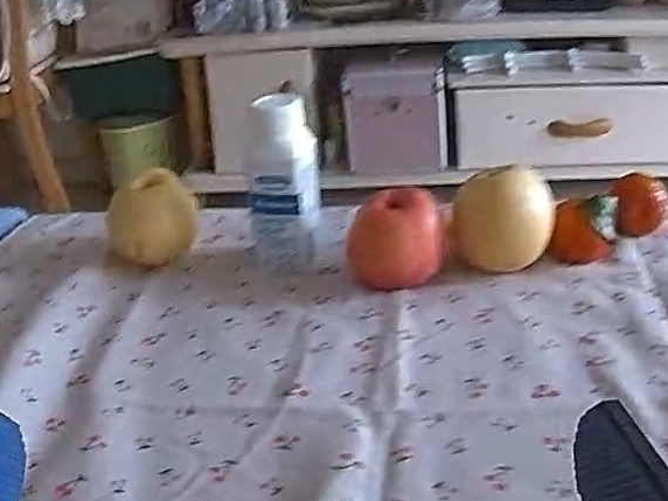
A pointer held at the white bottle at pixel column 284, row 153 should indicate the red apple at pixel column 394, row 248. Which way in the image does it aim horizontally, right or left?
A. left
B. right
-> B
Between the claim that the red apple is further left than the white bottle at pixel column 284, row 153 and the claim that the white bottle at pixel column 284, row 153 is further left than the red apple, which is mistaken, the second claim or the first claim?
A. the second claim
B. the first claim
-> B
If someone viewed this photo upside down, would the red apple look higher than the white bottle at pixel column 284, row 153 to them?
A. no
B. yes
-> B
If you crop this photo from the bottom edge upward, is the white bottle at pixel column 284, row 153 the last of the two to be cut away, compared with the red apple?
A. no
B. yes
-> B
